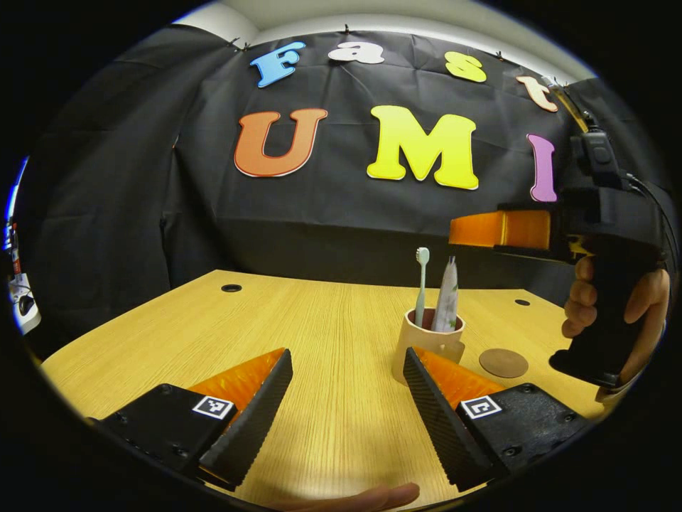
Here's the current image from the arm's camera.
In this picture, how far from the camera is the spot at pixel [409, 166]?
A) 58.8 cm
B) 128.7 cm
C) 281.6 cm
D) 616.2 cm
A
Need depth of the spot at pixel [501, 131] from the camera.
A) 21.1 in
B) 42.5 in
A
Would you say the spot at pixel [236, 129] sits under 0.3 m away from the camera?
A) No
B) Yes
A
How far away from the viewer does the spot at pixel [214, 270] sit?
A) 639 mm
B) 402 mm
A
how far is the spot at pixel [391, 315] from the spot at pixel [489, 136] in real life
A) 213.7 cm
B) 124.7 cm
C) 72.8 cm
C
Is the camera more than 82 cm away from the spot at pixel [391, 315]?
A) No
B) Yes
A
